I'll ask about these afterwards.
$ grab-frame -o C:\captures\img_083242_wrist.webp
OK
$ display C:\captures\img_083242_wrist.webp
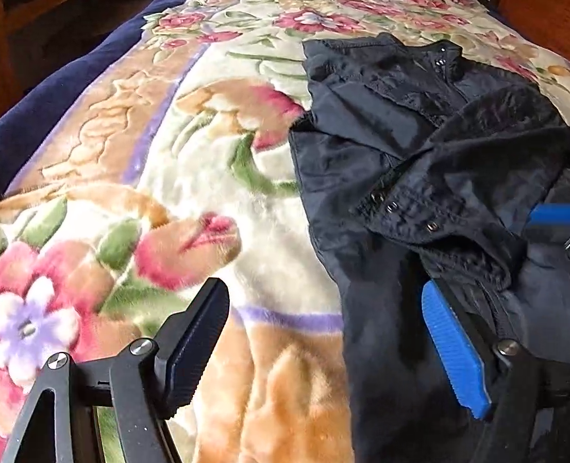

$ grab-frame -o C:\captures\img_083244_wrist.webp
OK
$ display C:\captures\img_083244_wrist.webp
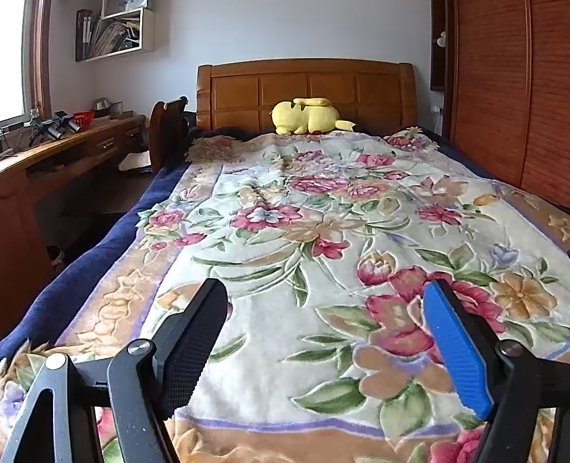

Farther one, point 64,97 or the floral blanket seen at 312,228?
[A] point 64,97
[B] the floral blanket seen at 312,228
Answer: A
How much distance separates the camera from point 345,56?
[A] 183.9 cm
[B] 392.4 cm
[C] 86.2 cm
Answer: A
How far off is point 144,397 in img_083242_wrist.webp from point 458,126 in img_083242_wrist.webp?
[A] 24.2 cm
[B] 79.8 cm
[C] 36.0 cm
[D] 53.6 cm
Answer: C
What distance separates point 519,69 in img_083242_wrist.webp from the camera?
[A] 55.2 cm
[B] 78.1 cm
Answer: A
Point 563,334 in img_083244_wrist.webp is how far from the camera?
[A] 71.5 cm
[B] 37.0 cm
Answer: B
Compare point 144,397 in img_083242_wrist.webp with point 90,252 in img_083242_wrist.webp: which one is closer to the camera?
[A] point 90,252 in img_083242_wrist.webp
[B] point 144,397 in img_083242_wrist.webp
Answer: B
